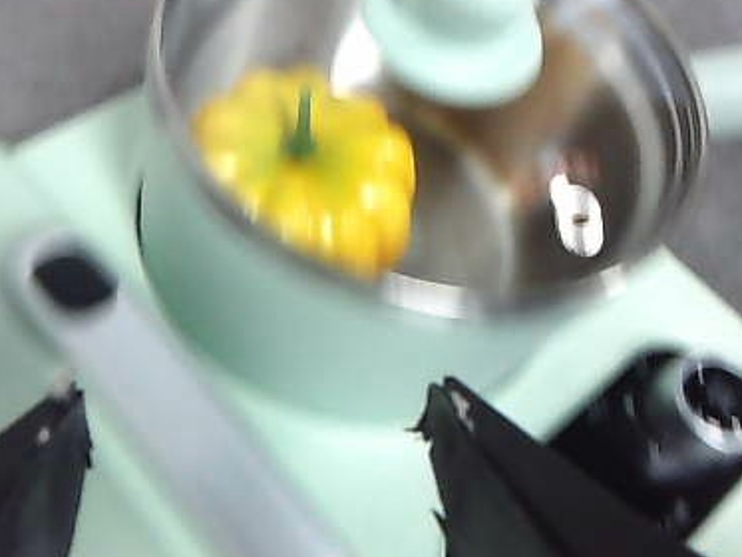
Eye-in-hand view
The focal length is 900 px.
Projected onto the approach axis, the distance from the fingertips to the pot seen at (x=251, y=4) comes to 19.6cm.
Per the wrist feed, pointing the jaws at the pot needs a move up.
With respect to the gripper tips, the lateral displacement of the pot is 0.4cm left.
